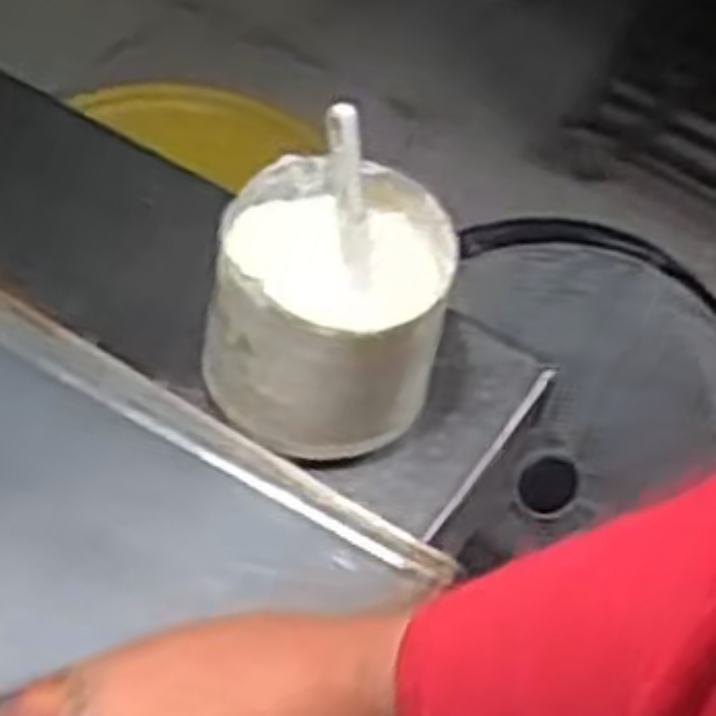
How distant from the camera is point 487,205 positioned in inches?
101.40

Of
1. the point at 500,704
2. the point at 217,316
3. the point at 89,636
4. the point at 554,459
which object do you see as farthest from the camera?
the point at 554,459

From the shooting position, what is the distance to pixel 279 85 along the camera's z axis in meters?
2.574

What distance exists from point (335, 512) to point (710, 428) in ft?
2.687

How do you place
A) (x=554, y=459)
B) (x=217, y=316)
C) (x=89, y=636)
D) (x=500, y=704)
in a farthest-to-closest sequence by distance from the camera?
1. (x=554, y=459)
2. (x=217, y=316)
3. (x=89, y=636)
4. (x=500, y=704)

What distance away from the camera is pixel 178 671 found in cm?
43.0

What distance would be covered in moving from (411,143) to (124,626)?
1.695 m

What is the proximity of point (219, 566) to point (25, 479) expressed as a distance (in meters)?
0.139

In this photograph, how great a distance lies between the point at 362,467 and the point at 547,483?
0.613 meters

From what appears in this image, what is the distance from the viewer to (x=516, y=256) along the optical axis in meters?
1.486

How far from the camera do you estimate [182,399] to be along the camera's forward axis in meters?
0.945

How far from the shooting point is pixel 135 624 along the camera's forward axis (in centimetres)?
84.1

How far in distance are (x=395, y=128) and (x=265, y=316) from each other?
5.154ft

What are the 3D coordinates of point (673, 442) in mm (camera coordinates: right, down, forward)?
(359, 98, 1602)

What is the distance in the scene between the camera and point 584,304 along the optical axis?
1.477m

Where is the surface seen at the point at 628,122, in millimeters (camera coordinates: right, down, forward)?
(480, -419, 2536)

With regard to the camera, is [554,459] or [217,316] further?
[554,459]

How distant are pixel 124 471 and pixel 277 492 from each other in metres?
0.102

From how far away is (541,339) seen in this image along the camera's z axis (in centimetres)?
149.6

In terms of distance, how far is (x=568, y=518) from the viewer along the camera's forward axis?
1.545 m

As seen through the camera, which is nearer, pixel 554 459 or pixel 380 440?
pixel 380 440

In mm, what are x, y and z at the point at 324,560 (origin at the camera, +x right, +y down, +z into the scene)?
(-21, 131, 881)

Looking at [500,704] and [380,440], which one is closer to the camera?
[500,704]
